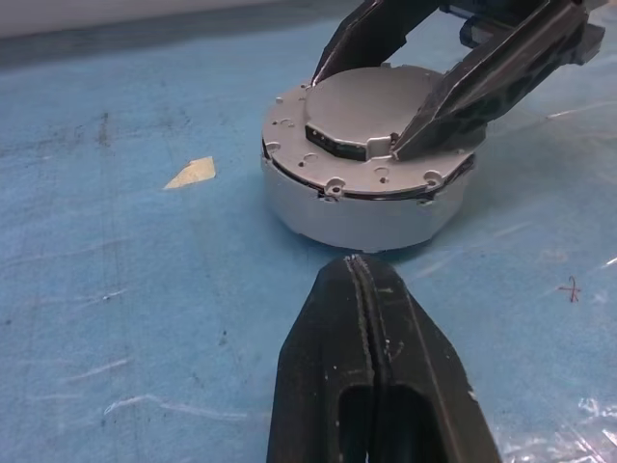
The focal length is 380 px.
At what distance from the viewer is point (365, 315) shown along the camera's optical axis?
0.07 meters

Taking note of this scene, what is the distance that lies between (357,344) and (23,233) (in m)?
0.18

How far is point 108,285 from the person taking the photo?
149 millimetres

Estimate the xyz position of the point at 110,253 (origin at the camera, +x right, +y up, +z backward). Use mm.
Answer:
(-86, -8, -164)

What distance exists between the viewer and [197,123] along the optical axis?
0.842 feet

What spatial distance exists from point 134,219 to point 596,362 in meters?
0.19

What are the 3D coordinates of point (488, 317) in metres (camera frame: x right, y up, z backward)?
(0.060, -0.028, -0.127)

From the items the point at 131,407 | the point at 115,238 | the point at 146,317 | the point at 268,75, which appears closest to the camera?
the point at 131,407

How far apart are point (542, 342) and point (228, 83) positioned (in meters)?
0.28

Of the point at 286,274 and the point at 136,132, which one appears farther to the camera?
the point at 136,132

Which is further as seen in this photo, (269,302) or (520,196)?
(520,196)

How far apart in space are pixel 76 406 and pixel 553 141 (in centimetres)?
24.9

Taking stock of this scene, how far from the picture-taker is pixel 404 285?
79 millimetres

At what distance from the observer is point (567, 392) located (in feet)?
0.35

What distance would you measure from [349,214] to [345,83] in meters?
0.06

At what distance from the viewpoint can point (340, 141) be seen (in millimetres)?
140

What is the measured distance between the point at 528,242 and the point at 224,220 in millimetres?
129

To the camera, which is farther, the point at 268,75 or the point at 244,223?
the point at 268,75

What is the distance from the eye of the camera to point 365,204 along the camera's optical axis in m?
0.13

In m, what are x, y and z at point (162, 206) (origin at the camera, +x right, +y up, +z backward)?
(-0.072, 0.014, -0.187)

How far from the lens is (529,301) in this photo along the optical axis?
0.426 ft

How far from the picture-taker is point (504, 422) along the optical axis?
10.3 centimetres

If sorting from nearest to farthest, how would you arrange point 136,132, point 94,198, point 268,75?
1. point 94,198
2. point 136,132
3. point 268,75
